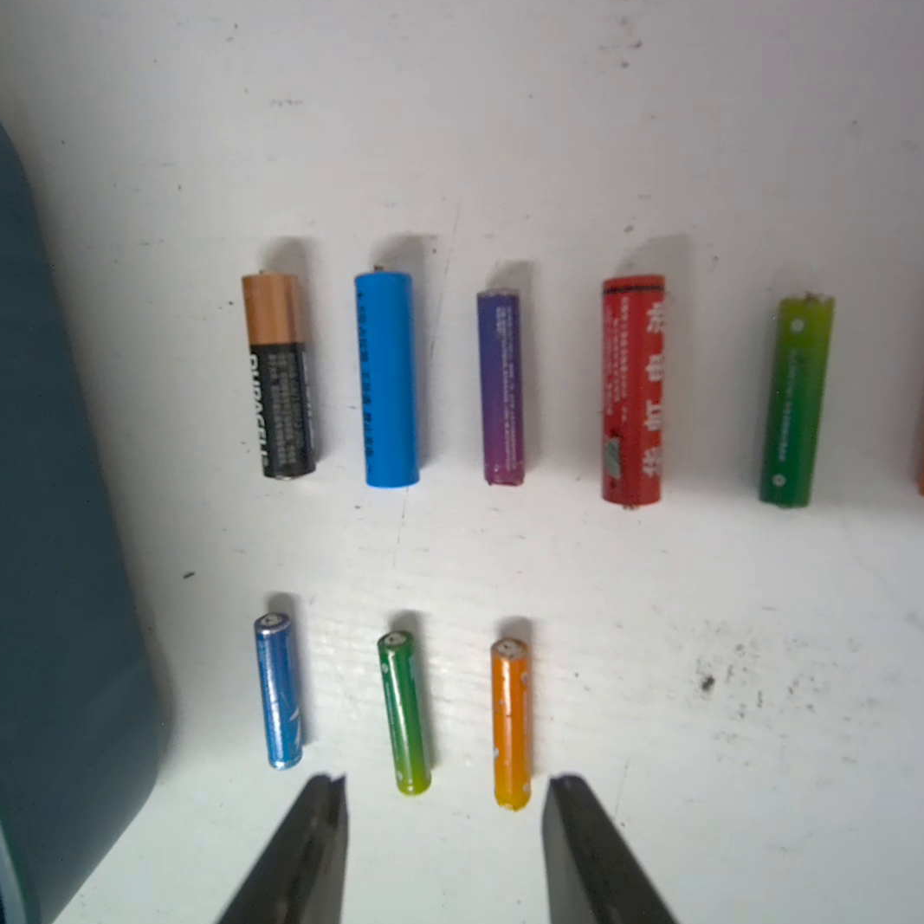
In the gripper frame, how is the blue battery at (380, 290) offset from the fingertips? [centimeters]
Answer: 1.3 centimeters to the left, then 6.4 centimeters up, then 7.7 centimeters forward
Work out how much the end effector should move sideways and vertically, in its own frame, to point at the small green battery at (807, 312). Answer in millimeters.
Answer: 77 millimeters to the right, then 63 millimeters up
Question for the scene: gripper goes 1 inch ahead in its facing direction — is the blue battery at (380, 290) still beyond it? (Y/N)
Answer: Y
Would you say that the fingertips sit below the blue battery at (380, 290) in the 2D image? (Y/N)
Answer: Y
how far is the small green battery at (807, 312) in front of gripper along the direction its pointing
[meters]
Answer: approximately 0.061 meters
